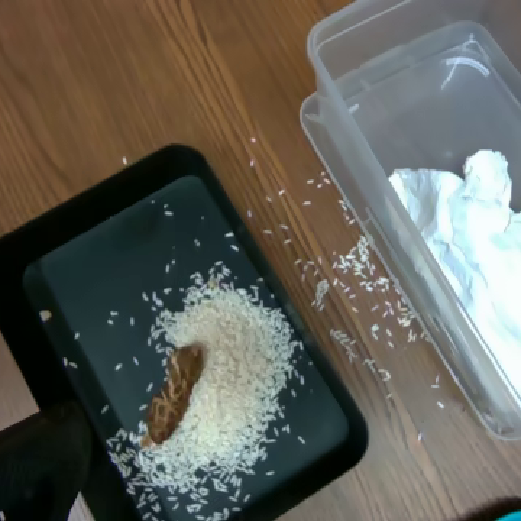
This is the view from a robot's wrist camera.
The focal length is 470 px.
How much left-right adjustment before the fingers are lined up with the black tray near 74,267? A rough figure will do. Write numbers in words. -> Nineteen centimetres left
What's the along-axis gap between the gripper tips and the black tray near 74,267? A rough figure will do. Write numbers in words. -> Twenty-seven centimetres
